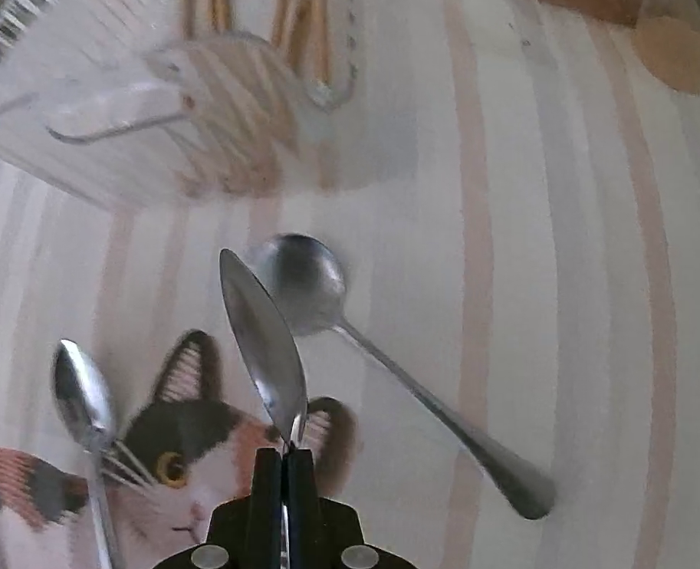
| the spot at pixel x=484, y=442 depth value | 165mm. |
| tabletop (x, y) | x=553, y=249 |
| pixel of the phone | No phone in this image. |
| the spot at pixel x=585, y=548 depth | 146mm. |
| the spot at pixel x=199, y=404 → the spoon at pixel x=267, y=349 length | 81mm. |
